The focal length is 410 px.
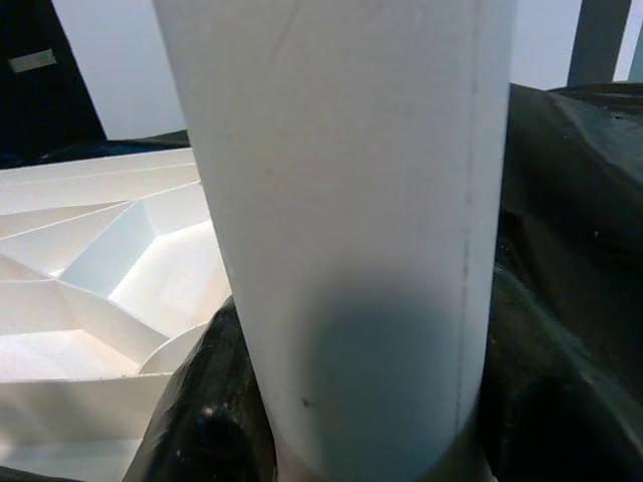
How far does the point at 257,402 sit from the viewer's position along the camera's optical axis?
0.060 m

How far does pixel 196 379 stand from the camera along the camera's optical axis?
5.9cm

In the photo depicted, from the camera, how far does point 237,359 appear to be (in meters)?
0.062

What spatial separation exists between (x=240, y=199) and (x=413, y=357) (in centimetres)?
3.0

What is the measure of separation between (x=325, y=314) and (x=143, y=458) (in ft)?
0.102

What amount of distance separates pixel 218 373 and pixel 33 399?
0.409 feet

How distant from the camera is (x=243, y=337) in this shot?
66 mm

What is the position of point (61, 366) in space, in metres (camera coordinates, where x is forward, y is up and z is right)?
(0.176, -0.056, -0.114)

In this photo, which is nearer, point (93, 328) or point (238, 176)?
point (238, 176)

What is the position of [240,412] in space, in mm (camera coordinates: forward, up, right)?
(57, -25, -12)

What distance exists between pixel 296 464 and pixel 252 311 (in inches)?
1.04

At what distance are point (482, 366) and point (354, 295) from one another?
23 millimetres

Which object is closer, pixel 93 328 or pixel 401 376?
pixel 401 376

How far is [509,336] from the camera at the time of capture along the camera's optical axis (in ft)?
0.192

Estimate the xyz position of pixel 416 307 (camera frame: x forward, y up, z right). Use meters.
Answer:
(0.052, -0.009, 0.012)

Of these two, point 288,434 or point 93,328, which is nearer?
point 288,434

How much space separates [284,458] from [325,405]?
15 mm

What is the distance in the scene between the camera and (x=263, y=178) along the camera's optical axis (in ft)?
0.161

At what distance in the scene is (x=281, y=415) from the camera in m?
0.060

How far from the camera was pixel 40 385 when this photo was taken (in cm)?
13.8

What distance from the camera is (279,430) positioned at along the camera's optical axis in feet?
0.203
